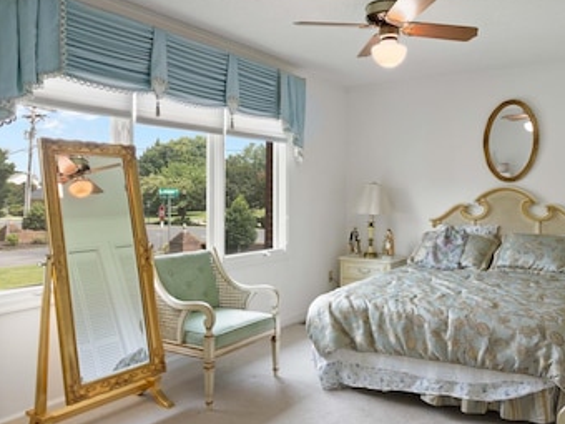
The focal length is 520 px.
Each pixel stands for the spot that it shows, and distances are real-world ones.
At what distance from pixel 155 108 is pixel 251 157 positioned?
1144 millimetres

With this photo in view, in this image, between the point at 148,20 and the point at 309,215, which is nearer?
the point at 148,20

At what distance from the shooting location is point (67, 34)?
120 inches

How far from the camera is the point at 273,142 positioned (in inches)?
191

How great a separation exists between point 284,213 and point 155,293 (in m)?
1.78

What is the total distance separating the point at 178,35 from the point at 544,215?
3.46 meters

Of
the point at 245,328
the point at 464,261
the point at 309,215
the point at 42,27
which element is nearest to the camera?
the point at 42,27

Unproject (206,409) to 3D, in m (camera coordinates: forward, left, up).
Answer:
(3.20, 0.43, -1.17)

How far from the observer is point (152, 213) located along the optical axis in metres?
3.87

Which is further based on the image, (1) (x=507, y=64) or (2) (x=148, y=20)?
(1) (x=507, y=64)

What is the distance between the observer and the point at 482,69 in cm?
474

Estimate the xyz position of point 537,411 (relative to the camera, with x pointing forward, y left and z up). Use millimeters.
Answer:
(2640, -1371, -1071)

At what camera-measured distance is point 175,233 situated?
402cm

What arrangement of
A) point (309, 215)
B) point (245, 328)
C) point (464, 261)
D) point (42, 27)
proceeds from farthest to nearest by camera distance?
point (309, 215) > point (464, 261) > point (245, 328) > point (42, 27)

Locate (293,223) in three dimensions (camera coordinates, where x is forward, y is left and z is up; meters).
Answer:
(5.04, -0.13, -0.11)

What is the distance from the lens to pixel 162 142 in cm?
391

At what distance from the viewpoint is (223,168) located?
4.31 meters

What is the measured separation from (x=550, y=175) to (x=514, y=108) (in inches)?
28.3

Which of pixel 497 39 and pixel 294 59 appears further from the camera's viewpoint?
pixel 294 59

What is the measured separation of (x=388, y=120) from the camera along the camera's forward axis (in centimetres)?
546

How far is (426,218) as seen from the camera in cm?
525

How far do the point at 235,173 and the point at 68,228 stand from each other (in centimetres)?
168

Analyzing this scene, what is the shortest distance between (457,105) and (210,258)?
2886mm
